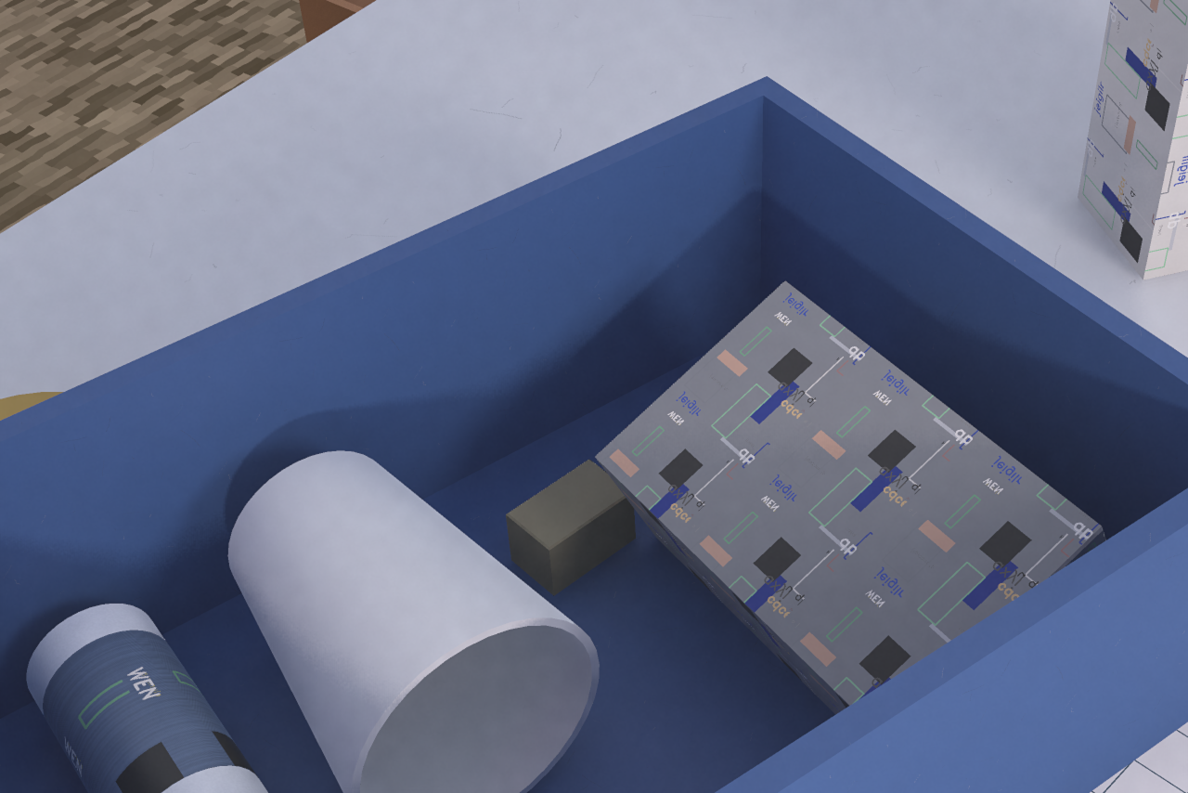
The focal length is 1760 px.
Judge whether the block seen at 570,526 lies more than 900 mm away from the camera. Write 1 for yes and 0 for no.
0

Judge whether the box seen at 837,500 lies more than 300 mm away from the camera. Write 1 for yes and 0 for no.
1

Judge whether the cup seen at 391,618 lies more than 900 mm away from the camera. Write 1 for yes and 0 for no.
0

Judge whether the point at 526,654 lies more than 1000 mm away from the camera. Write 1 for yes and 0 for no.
0

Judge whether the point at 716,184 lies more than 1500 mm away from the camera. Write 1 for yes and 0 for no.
0

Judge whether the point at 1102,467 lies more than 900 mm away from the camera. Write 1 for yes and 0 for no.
0

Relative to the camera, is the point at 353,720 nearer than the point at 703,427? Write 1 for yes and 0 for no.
1

